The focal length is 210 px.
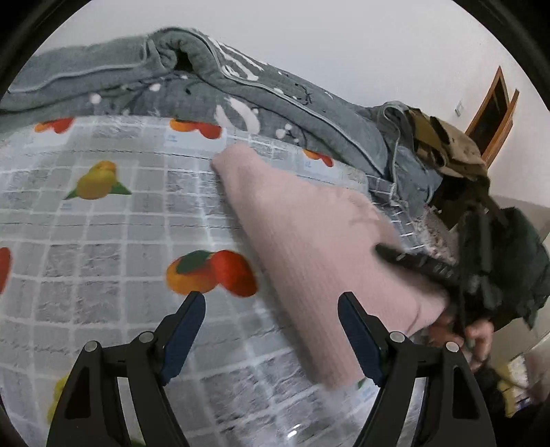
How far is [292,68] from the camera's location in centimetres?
56.4

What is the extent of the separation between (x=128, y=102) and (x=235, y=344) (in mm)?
381

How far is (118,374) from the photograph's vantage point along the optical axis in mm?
54

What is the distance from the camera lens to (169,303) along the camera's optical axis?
13.4 centimetres

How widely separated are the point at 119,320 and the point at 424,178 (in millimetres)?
756

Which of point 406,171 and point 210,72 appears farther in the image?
point 406,171

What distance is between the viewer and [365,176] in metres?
0.49

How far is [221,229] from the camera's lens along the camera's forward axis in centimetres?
20.7

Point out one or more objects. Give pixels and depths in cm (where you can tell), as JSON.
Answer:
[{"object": "grey quilt", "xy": [240, 89], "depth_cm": 31.8}, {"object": "fruit-print sheet", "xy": [113, 248], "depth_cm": 14.1}, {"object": "pink knit garment", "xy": [319, 241]}]

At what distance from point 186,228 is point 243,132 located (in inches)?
8.26

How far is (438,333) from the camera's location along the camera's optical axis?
6.63 inches

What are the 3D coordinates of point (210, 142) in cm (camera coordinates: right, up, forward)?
(-9.0, 14.2, 27.8)

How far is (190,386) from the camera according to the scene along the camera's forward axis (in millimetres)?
101

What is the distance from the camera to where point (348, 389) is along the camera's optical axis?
13.4 centimetres

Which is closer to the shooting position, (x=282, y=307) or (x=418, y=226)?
(x=282, y=307)

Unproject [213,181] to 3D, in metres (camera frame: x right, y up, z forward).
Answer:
(-0.074, 0.074, 0.259)

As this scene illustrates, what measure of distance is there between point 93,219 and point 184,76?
29.4 cm

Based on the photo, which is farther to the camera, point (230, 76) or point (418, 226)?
point (418, 226)
